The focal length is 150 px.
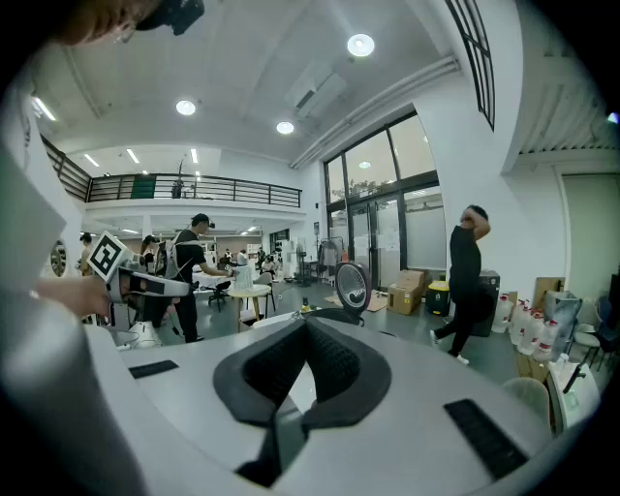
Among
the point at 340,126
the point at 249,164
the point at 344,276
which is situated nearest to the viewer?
the point at 344,276

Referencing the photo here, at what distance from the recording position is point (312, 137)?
15.085ft

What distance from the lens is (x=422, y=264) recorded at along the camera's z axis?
2677 mm

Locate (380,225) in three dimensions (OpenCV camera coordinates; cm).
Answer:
(185.1, -52.2, 350.2)

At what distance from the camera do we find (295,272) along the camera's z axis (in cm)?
534.9

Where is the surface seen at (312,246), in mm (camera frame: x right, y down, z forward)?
(168, 32, 5282)

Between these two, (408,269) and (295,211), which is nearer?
(408,269)

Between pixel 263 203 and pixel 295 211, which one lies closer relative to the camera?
pixel 263 203

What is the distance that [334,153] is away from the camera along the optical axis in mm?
4559

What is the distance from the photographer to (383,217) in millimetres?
3428

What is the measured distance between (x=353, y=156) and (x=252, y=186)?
344.5 cm

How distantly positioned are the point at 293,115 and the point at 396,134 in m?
3.006

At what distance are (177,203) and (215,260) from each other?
193.3 cm

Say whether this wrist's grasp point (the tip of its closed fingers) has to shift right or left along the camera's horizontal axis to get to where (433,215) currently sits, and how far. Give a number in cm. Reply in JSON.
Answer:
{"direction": "right", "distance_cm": 259.2}

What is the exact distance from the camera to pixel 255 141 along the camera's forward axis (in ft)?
13.856

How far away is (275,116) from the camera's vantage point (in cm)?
351.4

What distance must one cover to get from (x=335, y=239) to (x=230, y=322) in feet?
11.349

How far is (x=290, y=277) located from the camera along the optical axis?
545.2cm

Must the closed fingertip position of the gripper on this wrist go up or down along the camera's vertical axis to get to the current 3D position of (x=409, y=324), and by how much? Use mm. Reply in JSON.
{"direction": "down", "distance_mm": 1205}

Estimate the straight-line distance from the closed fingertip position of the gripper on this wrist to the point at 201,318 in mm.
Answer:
3206

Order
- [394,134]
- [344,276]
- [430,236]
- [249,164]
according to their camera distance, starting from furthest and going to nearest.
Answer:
[249,164] > [394,134] > [430,236] > [344,276]

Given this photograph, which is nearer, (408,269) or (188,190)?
(408,269)

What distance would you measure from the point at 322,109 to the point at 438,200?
3950mm

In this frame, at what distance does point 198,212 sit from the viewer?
134.55 inches

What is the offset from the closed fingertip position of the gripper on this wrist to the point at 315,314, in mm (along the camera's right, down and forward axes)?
(49, 330, 665)

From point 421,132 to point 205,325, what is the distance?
5.867 m

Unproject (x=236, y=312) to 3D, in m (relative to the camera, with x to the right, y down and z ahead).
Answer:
(-1.414, 1.335, 2.615)
